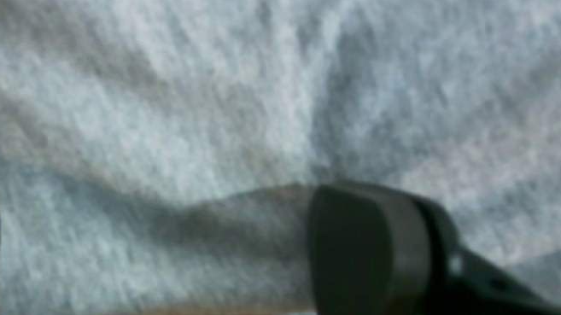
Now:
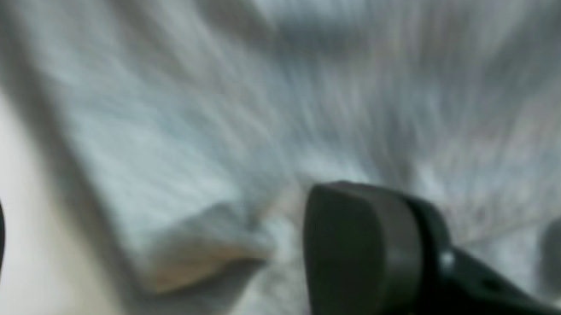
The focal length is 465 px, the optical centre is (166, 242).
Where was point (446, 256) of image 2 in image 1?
on the gripper
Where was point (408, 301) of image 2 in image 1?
on the gripper
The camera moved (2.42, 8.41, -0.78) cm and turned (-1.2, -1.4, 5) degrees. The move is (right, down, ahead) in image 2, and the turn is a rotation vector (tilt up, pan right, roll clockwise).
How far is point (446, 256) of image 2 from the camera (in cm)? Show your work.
Match in image 1: it moves with the camera, so can't triangulate
Depth ≈ 7.0 cm
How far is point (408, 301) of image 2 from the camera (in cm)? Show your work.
Match in image 1: it moves with the camera, so can't triangulate
Depth ≈ 7.1 cm
